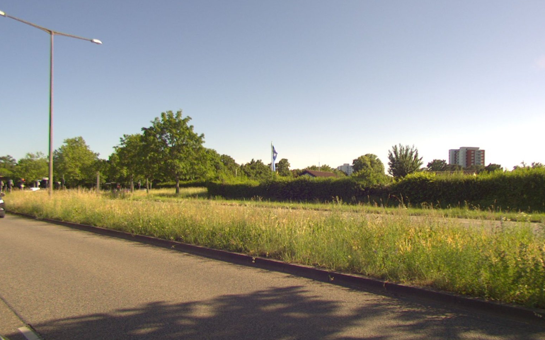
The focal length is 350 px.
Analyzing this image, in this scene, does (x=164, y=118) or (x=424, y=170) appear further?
(x=164, y=118)

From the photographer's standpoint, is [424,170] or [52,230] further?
[424,170]

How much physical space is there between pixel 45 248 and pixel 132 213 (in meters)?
3.81

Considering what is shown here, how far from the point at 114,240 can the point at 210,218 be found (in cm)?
353

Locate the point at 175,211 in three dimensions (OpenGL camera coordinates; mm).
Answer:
(-3103, -1295, -11474)

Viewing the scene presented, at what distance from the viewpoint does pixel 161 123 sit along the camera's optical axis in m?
53.7

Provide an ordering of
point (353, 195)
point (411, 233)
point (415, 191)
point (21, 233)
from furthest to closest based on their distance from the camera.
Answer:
point (353, 195) → point (415, 191) → point (21, 233) → point (411, 233)

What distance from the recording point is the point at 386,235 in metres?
6.77

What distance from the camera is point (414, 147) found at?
3281 cm

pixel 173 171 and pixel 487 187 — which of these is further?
pixel 173 171

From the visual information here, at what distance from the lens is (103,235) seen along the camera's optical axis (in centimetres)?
1168

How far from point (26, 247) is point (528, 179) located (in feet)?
86.4

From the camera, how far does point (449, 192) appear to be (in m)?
25.5

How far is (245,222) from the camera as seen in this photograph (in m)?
8.64

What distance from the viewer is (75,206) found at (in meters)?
18.2

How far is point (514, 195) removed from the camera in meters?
22.8

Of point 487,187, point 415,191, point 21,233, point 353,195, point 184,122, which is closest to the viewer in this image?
point 21,233

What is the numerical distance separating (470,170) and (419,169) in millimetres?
4704

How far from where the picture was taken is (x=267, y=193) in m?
39.2

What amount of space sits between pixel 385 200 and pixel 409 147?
6.61 meters

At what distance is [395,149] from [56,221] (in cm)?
2703

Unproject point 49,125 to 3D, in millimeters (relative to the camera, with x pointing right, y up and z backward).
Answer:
(-14954, 2906, -24815)

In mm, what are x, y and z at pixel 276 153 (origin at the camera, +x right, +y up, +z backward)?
(728, 2390, -51714)
